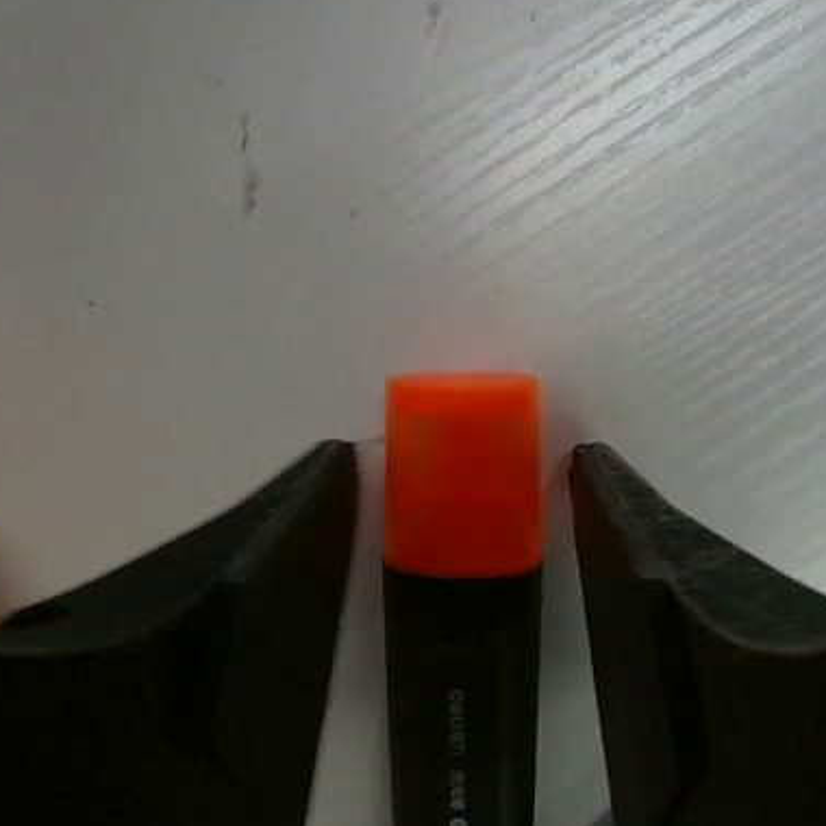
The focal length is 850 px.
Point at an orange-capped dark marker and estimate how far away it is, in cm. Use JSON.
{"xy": [461, 557], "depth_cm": 13.8}
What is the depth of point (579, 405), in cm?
15.2
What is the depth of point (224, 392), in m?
0.158
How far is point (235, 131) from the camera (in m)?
0.154
